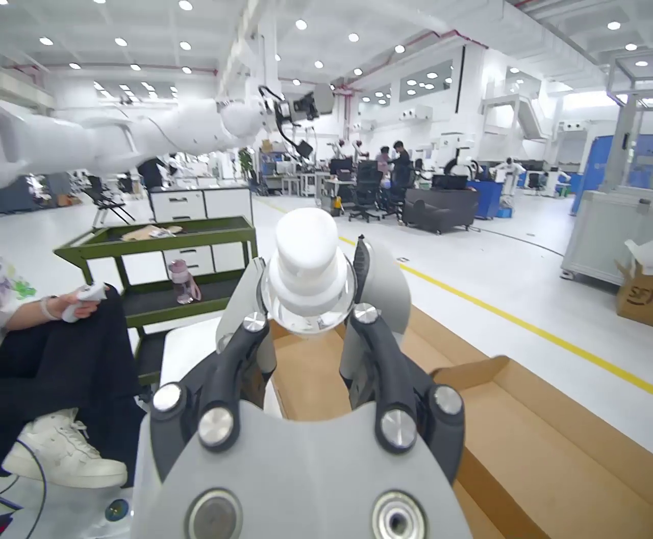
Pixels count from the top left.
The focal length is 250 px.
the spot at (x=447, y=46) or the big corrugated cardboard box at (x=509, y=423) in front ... The big corrugated cardboard box at (x=509, y=423).
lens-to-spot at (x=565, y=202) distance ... 478 centimeters.
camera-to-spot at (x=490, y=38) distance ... 392 centimeters.
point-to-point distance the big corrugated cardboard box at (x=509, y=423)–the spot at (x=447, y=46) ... 732 centimeters.
